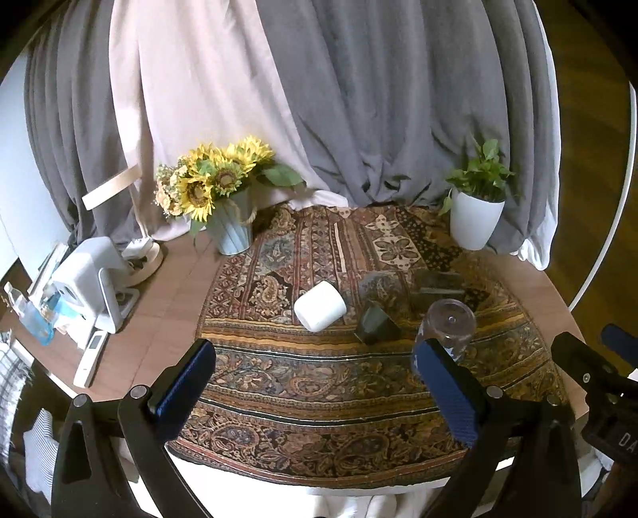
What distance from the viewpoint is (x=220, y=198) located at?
0.468m

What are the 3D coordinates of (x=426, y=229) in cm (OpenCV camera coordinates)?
(29.8, -10.8, 60.6)

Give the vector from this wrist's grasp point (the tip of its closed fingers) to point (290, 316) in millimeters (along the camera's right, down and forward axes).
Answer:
(-46, 49, 300)

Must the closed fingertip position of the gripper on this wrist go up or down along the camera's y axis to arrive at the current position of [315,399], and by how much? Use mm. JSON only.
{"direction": "down", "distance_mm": 148}

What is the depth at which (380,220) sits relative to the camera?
2.173ft

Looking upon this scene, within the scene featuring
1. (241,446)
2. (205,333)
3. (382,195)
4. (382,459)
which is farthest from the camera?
(382,195)

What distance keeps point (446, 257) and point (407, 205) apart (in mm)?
203

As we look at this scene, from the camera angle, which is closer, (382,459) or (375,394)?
(382,459)

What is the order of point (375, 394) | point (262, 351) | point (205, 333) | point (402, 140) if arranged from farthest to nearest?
point (402, 140)
point (205, 333)
point (262, 351)
point (375, 394)

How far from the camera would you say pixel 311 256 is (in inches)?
22.00

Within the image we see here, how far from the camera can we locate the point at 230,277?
1.726 feet

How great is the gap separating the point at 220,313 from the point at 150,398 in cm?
40.6

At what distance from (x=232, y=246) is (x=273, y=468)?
1.595 ft

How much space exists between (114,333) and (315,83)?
2.360 ft

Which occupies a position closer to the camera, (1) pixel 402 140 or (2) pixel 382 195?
(1) pixel 402 140

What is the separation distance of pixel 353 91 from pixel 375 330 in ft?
1.611

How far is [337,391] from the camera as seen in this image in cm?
31.5

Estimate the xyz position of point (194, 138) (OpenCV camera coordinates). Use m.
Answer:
(-0.314, -0.337, 0.508)

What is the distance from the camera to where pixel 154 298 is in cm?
49.0

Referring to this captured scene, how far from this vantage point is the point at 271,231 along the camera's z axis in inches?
26.05

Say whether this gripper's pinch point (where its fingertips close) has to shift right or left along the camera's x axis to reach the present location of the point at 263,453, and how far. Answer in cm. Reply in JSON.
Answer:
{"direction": "left", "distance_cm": 6.8}

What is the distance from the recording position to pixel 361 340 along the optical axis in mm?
352

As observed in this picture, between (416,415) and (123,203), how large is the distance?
1026 mm

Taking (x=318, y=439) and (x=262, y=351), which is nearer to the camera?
(x=318, y=439)

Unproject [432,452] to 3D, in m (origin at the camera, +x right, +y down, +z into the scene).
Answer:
(0.150, 0.238, 0.224)

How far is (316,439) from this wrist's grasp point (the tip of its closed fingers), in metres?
0.228

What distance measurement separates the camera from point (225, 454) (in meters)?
0.243
